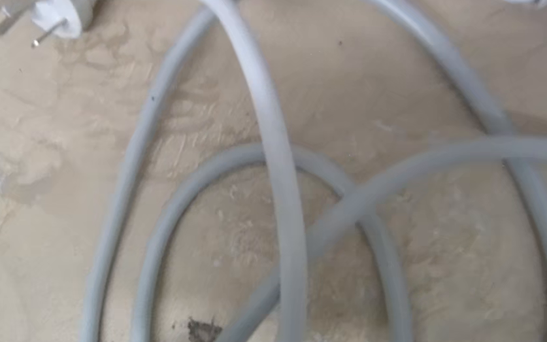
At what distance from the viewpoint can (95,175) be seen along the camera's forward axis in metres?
0.170

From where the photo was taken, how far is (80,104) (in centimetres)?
17.3

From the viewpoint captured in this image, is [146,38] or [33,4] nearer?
[33,4]

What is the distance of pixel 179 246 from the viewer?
0.165 m

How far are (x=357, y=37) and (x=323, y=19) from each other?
14mm

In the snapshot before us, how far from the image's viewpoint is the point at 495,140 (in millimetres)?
158

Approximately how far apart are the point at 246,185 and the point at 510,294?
0.092 m

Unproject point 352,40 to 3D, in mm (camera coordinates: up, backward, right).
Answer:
(46, -170, 28)

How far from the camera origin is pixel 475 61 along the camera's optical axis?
166 millimetres

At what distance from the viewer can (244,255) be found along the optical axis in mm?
163

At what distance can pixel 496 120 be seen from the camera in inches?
6.33

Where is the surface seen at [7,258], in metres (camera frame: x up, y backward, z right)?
(-0.033, -0.168, -0.109)

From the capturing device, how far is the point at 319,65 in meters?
0.169

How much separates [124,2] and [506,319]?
17.7 centimetres

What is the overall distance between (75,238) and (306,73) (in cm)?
10.9

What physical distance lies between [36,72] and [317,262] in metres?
0.137

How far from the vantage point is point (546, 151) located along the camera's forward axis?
15.3 cm

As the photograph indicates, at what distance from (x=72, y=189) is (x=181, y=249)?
5.1 centimetres

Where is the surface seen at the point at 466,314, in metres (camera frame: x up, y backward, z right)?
(-0.043, -0.158, 0.061)

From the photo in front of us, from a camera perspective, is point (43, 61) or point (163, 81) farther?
point (43, 61)
